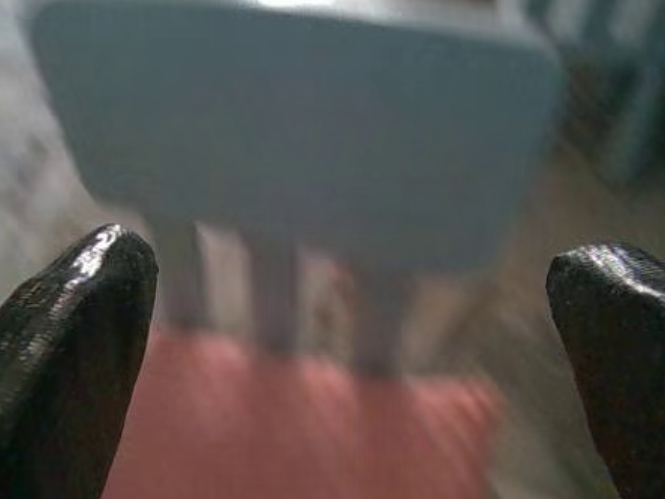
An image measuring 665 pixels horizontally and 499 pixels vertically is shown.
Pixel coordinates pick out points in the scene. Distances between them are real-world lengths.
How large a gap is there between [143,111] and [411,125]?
0.186 meters

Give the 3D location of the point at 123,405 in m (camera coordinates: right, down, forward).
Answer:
(-0.031, 0.023, 0.088)

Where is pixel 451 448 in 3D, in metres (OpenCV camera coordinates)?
(0.084, 0.139, 0.431)

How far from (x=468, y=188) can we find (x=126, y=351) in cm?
31.4

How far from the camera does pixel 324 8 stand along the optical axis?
1.104 ft

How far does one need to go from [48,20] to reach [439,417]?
38.6 cm

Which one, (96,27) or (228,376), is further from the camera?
(228,376)

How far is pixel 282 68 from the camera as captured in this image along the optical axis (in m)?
0.363

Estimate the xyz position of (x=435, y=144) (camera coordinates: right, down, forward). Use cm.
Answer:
(6.2, -6.3, 36.4)

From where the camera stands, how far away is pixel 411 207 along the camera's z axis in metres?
0.396

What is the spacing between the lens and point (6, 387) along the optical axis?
0.059 m

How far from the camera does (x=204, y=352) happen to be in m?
0.495

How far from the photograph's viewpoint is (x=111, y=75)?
1.316ft

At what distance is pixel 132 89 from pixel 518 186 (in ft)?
0.853

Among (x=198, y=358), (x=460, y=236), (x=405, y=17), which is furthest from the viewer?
(x=198, y=358)

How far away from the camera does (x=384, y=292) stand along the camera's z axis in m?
0.454

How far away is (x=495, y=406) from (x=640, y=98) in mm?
707

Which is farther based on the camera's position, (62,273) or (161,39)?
(161,39)

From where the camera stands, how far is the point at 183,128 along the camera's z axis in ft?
1.346

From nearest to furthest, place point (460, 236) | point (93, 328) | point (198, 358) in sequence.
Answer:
point (93, 328), point (460, 236), point (198, 358)

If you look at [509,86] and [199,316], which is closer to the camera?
[509,86]

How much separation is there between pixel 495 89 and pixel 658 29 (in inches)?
27.35

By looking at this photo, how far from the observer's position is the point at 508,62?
12.72 inches
